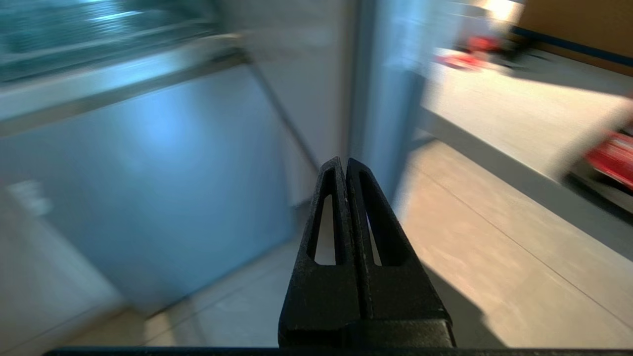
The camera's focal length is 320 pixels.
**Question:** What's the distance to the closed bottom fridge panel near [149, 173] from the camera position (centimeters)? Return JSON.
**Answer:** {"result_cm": 81.2}

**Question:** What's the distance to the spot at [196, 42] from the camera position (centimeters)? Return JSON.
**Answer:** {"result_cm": 77.4}

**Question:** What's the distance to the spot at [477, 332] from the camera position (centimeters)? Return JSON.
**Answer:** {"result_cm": 111.2}

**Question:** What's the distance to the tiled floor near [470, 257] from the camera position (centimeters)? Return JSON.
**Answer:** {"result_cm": 132.0}

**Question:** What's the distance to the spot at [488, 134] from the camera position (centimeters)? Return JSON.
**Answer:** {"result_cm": 48.0}

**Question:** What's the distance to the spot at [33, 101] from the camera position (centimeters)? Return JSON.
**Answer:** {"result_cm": 64.7}

